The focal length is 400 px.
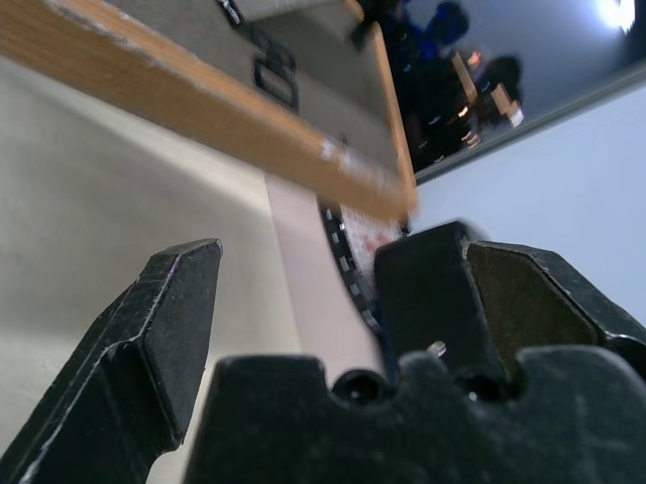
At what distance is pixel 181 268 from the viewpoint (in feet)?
0.25

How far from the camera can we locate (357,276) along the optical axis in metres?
0.42

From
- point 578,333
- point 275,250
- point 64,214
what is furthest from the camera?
point 275,250

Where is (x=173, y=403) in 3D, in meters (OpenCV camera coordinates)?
(-0.025, 0.028, 0.067)

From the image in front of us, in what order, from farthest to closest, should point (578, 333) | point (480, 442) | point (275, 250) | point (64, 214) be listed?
point (275, 250) > point (64, 214) > point (578, 333) > point (480, 442)

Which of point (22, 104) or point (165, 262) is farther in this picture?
point (22, 104)

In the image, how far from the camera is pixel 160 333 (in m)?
0.07

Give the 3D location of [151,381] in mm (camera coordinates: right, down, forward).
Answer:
(-26, 22, 62)

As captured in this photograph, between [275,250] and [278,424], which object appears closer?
[278,424]

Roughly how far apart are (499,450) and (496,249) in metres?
0.06

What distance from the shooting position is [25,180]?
7.14 inches

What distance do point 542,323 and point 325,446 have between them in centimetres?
5.1

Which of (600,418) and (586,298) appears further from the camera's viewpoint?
(586,298)

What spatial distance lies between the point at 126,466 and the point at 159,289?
0.03 m

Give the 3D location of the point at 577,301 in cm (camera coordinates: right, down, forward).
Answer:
(4.3, 1.0, 6.5)

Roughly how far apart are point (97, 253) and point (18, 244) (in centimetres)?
3.6

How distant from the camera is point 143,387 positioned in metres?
0.06

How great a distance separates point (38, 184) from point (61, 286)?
0.05 m

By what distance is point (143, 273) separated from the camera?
0.07 meters

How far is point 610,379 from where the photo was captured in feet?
0.15

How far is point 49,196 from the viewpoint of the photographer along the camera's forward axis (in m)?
0.19

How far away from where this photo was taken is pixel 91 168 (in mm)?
218
